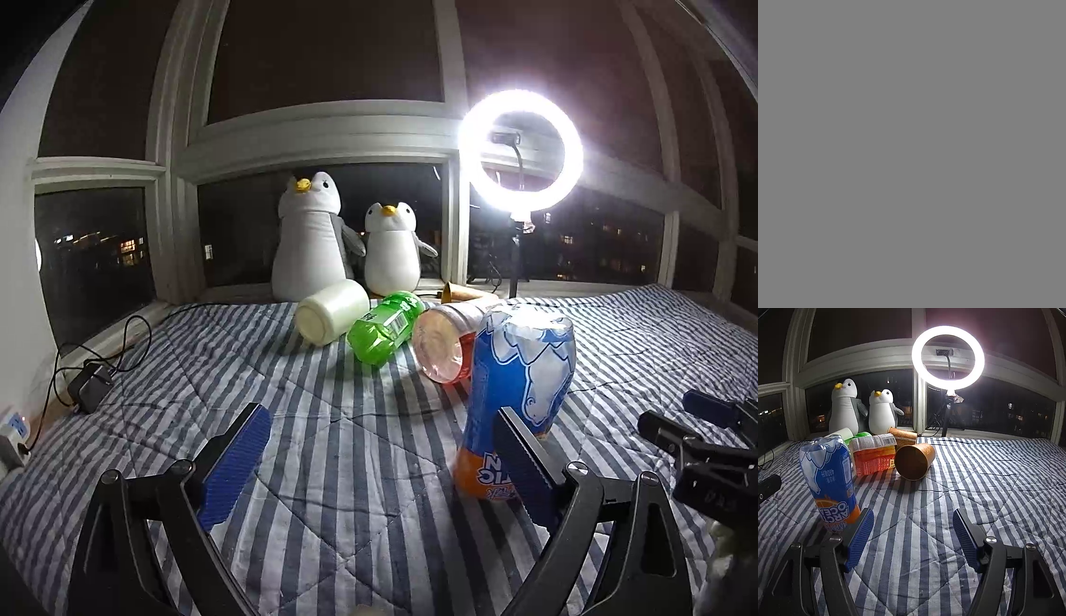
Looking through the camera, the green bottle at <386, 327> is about 33.6 centimeters away.
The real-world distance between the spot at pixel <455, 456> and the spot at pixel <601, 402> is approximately 19.4 centimeters.
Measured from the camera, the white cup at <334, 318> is 39.1 centimeters away.
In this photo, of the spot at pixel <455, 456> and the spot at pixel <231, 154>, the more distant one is the spot at pixel <231, 154>.
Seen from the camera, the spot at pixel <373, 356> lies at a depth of 34.9 centimeters.
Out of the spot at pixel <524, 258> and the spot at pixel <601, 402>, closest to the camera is the spot at pixel <601, 402>.
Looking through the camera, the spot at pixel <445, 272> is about 70.2 centimeters away.
